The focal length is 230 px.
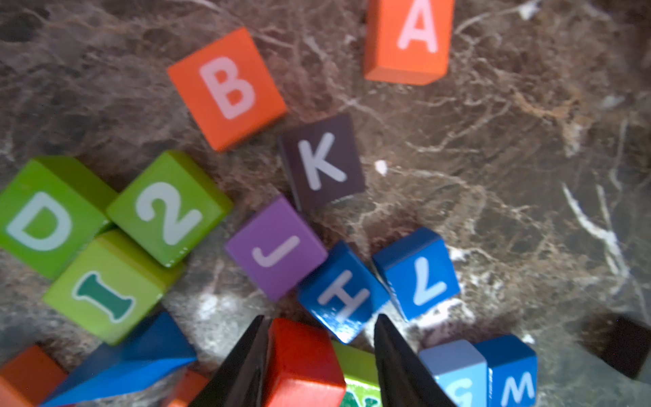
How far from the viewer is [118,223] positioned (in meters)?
0.080

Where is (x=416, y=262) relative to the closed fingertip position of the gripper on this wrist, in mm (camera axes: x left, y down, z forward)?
(-42, -24, 4)

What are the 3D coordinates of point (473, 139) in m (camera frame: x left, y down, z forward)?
(-0.075, -0.027, 0.111)

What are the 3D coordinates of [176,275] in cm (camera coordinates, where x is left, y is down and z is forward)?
(5.7, 2.9, 9.2)

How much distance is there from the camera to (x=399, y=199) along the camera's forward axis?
11.0 centimetres

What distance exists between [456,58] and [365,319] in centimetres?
11.7

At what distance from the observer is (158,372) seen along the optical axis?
95 millimetres

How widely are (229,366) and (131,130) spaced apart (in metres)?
0.088

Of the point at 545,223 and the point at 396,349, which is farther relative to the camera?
the point at 545,223

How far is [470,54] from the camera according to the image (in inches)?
4.11

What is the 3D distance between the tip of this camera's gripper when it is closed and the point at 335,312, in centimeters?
0.8

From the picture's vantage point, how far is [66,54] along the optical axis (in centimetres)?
8.3

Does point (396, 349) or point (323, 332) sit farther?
point (323, 332)

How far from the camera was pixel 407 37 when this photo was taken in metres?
0.085

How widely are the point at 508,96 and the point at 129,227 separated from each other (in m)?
0.171

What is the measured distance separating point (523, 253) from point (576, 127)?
0.219ft

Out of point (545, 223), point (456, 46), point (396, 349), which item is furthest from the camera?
point (545, 223)

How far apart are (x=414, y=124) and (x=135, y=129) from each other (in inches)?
4.62

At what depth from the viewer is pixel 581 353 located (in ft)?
0.474

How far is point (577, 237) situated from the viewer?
0.426 ft

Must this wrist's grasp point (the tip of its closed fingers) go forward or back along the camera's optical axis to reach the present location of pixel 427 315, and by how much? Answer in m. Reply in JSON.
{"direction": "forward", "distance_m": 0.028}

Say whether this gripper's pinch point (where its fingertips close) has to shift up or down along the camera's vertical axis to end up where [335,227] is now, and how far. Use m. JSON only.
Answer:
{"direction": "up", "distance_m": 0.037}

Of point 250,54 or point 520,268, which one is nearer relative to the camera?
point 250,54

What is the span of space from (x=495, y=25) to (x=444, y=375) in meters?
0.157

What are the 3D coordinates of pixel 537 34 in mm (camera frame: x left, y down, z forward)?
(-103, -72, 108)

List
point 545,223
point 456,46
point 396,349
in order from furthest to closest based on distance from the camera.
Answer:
point 545,223
point 456,46
point 396,349

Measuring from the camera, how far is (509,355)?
0.395ft
